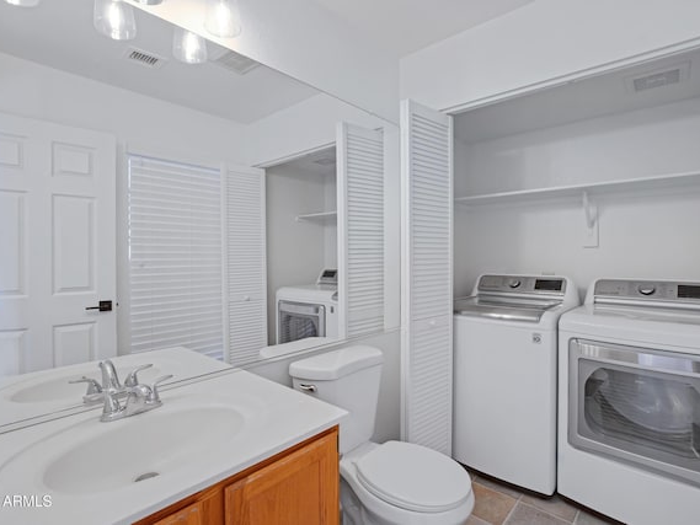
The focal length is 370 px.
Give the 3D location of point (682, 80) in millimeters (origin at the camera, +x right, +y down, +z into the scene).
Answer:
(1725, -945, 1858)

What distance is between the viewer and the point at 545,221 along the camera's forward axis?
2.56m

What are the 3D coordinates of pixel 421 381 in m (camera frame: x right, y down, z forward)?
(0.39, 0.65, 1.98)

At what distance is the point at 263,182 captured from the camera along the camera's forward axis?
153 cm

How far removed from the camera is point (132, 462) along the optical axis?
1.00 m

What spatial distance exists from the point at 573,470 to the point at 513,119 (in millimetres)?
2084

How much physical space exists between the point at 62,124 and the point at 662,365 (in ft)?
7.69

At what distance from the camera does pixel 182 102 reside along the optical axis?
126 centimetres

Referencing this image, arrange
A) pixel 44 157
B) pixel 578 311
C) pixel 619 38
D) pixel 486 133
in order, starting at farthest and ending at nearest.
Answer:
pixel 486 133, pixel 578 311, pixel 619 38, pixel 44 157

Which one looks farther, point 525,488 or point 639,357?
point 525,488

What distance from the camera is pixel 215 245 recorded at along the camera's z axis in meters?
1.36

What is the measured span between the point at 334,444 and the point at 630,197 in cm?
233

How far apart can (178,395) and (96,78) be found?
0.99 m

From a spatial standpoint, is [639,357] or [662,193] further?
[662,193]

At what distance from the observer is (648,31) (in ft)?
4.83

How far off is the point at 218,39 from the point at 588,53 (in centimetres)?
157

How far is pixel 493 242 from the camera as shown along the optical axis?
2815 mm

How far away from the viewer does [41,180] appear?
0.99 meters

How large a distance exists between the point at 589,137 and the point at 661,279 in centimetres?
102

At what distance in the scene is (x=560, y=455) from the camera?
73.2 inches

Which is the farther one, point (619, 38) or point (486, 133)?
point (486, 133)

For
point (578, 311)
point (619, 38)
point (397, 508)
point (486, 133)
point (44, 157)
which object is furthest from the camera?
point (486, 133)

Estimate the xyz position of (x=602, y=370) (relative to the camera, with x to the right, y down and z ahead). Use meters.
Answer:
(1.21, 0.52, 1.73)
